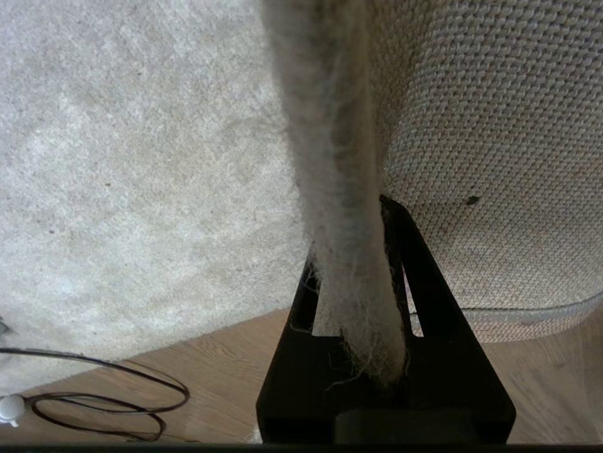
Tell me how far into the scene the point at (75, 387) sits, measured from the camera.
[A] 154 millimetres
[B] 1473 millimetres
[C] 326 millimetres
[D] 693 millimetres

[D] 693 millimetres

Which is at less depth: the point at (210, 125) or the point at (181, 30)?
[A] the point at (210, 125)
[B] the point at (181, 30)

[B] the point at (181, 30)

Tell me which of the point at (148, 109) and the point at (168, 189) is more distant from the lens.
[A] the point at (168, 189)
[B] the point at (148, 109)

[A] the point at (168, 189)

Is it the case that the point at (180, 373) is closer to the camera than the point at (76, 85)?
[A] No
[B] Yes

[A] No

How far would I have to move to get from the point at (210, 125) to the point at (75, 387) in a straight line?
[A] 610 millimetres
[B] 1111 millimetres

[A] 610 millimetres

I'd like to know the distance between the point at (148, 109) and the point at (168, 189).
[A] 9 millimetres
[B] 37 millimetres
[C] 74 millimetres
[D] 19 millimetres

[C] 74 millimetres

